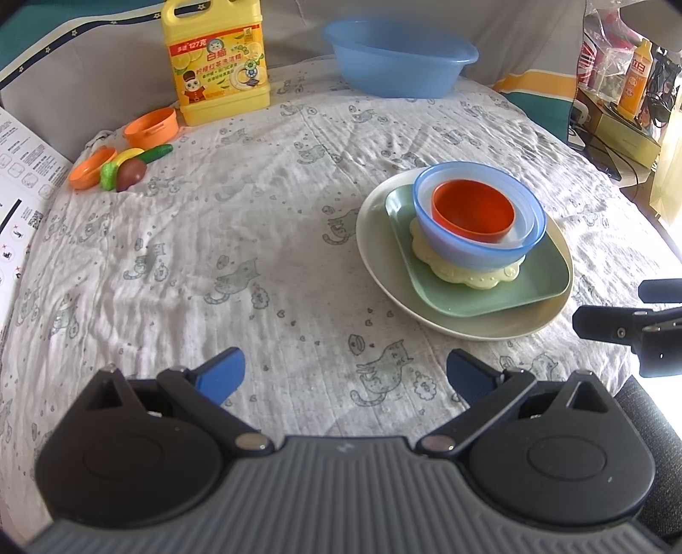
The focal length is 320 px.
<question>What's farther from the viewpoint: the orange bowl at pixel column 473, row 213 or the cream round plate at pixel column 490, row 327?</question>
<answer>the orange bowl</answer>
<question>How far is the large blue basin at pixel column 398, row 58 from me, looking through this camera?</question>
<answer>approximately 37 cm</answer>
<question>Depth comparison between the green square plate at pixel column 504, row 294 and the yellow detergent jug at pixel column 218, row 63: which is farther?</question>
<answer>the yellow detergent jug</answer>
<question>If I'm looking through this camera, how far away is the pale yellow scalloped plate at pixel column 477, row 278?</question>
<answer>approximately 22 cm</answer>
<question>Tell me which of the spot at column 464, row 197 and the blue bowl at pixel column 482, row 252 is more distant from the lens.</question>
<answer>the spot at column 464, row 197</answer>
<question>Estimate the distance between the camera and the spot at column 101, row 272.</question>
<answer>approximately 25 cm</answer>
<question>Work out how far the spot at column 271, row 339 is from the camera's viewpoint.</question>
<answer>approximately 21 cm</answer>
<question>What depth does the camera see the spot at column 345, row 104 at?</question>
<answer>approximately 44 cm</answer>
